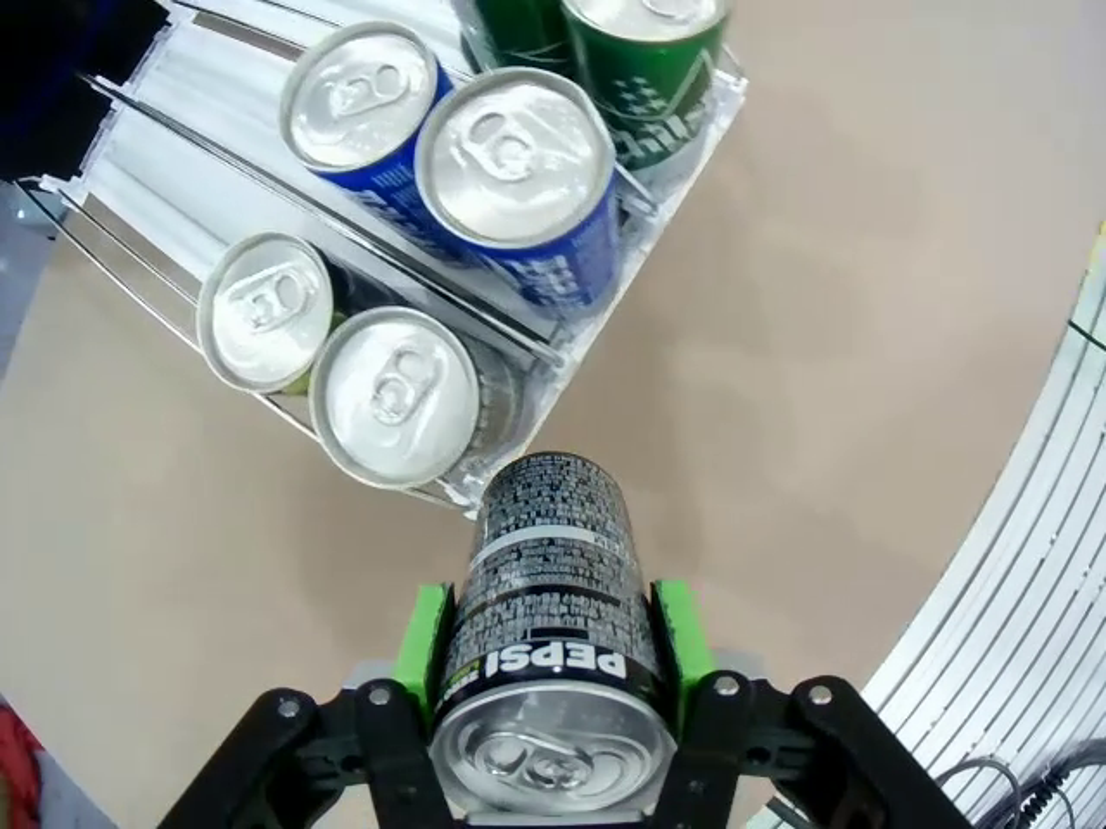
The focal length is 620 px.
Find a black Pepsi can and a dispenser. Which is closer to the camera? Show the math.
Black Pepsi can: at (550, 572), depth ~ 12.9 cm
Dispenser: at (209, 121), depth ~ 31.0 cm
Comparison: 12.9 < 31.0
Answer: black Pepsi can
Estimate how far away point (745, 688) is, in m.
0.102
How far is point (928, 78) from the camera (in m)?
0.268
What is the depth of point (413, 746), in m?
0.087
